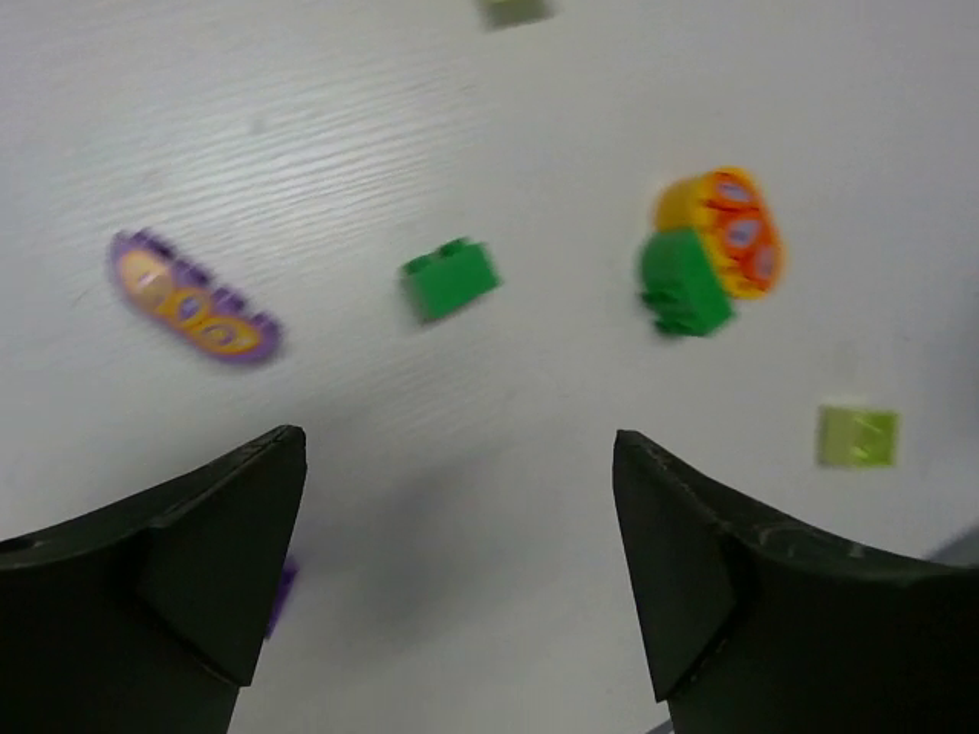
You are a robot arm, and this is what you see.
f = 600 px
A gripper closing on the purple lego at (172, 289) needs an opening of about 2.3 centimeters.
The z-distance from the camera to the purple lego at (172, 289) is 20.5 centimeters.
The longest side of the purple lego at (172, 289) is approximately 6.3 centimeters.
